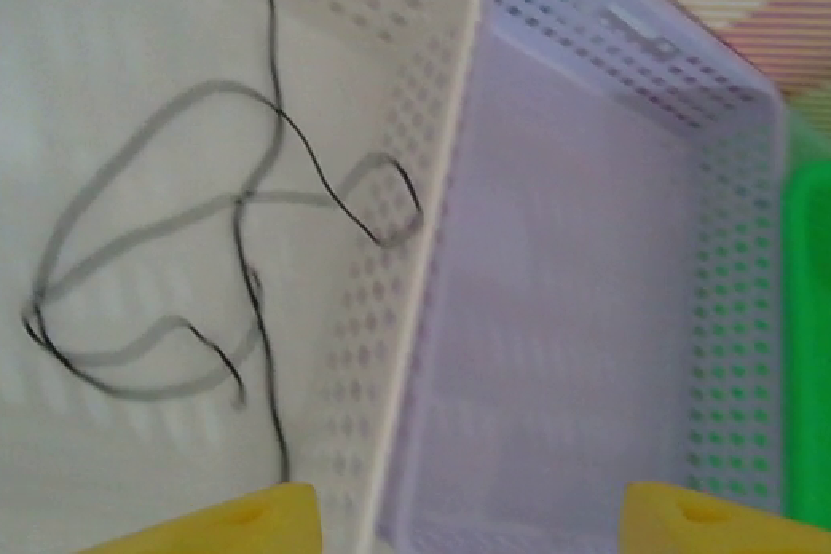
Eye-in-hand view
**Question:** Give the horizontal offset in the image from the fingertips to the lilac basket at (598, 340).
[a] right by 0.089 m [b] left by 0.089 m
**Answer:** a

**Question:** what in-plane offset gets the end effector aligned with the white plastic basket at (82, 40) in the wrist cam view
[a] left by 0.170 m, then down by 0.046 m [b] right by 0.170 m, then up by 0.046 m [c] left by 0.170 m, then up by 0.046 m [d] right by 0.170 m, then down by 0.046 m
**Answer:** c

**Question:** how far till the fingertips are even with the white plastic basket at (82, 40)
[a] 0.227 m [b] 0.023 m [c] 0.106 m [d] 0.050 m
**Answer:** a

